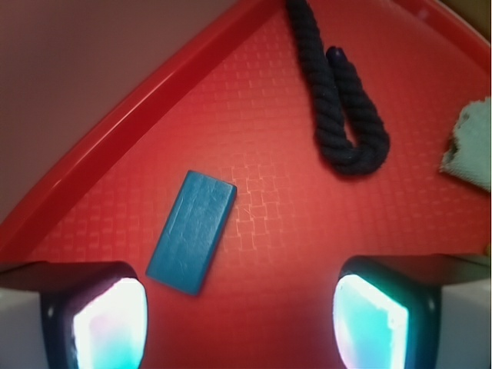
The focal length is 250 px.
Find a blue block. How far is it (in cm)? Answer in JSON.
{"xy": [192, 231], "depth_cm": 13.8}
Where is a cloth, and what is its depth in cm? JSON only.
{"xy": [470, 146], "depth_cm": 15.7}
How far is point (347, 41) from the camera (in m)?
0.185
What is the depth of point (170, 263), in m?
0.134
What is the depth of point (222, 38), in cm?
17.5
